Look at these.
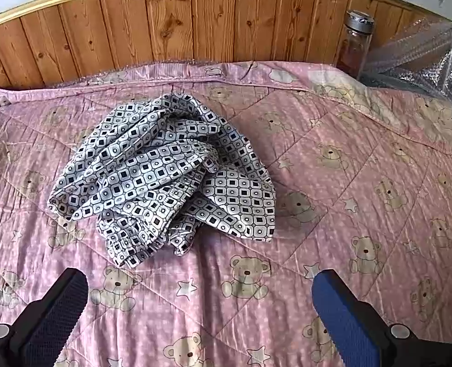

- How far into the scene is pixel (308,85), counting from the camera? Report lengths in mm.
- 570 mm
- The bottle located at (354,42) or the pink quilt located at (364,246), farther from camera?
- the bottle
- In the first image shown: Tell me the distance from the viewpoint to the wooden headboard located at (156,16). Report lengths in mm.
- 495 mm
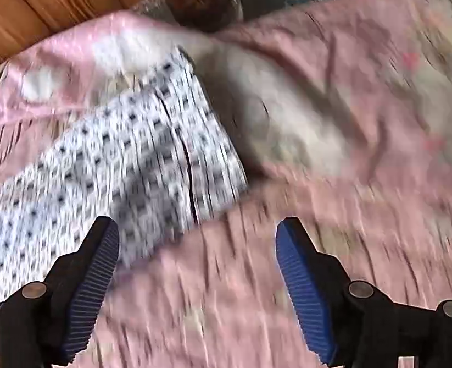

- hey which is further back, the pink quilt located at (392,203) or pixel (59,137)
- pixel (59,137)
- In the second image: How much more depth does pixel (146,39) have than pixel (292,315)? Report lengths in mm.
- 39 mm
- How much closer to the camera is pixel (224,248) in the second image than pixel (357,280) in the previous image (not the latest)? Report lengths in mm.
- 109 mm
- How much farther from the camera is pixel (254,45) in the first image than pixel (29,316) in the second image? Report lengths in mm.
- 533 mm
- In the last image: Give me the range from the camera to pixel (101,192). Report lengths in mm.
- 250 mm
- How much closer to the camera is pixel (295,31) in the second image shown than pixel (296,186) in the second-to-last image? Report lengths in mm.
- 181 mm
